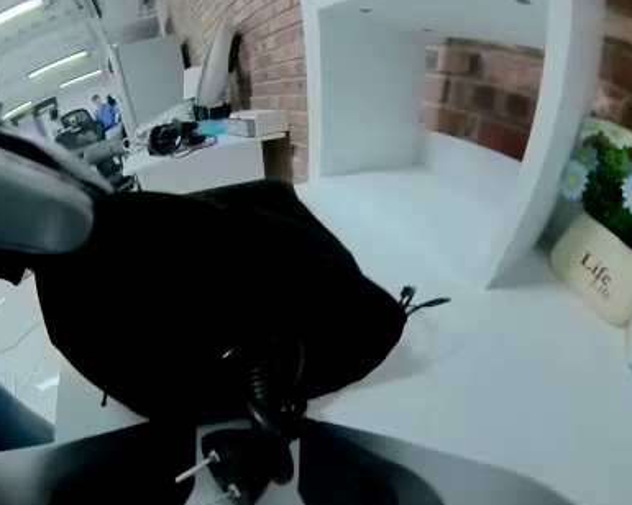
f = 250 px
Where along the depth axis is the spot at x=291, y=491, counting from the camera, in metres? 0.093 metres.
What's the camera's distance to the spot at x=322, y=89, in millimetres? 322 millimetres.
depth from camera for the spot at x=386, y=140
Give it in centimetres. 42.9 centimetres.
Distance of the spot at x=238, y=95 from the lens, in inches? 47.2 inches.
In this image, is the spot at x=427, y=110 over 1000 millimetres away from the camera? No.
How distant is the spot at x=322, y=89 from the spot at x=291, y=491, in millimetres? 413 millimetres.
